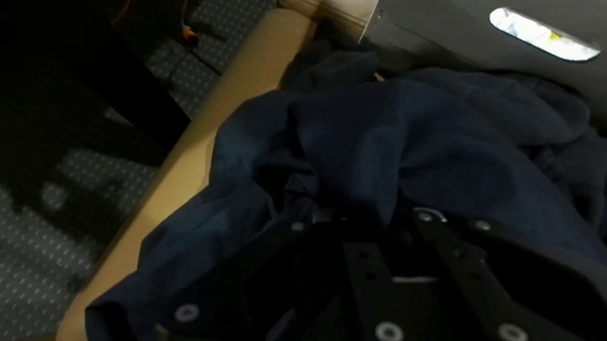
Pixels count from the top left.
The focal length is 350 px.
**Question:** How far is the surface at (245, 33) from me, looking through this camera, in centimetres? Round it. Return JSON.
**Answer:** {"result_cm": 111}

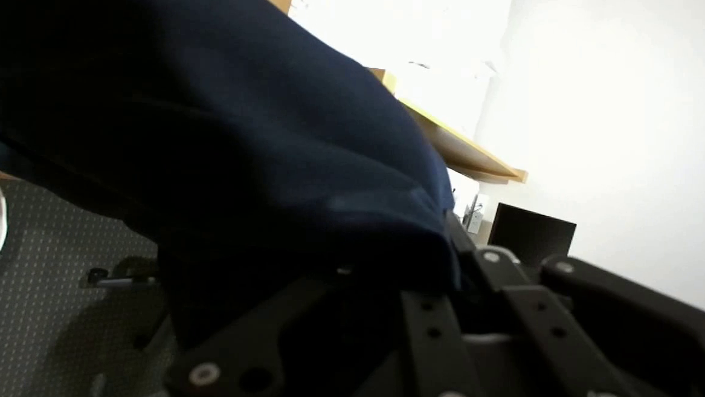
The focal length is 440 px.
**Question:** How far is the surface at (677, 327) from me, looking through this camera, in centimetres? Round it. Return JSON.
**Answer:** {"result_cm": 10}

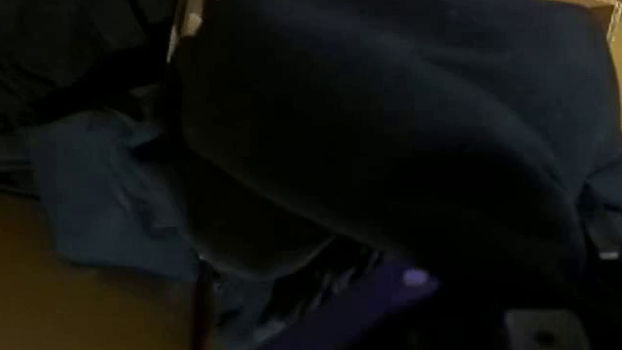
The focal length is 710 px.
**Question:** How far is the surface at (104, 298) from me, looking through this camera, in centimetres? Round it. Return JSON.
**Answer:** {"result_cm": 63}

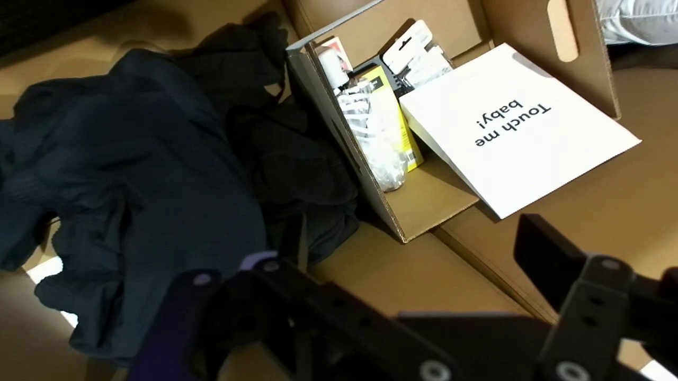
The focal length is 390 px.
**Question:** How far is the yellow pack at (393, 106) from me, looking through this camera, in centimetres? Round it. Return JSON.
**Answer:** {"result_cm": 73}

